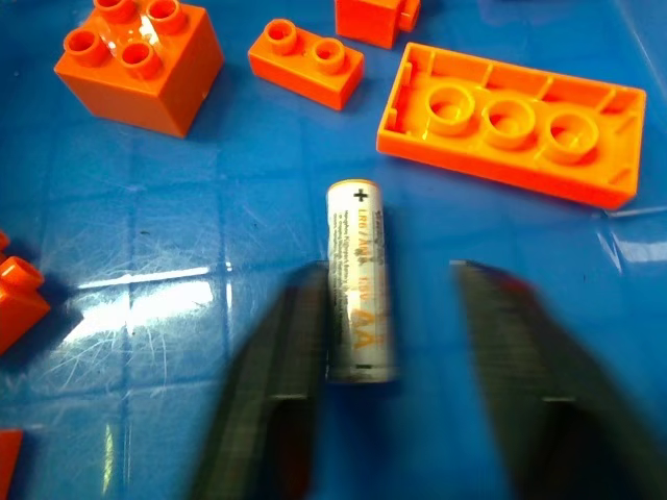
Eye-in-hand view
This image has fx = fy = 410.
Question: Grasp planning: width of the battery at [362, 293]? Give it in centimetres. Number only.
Answer: 1.4

Question: Length of the battery at [362, 293] (longest side)? Give it in centimetres. Number only.
Answer: 4.9

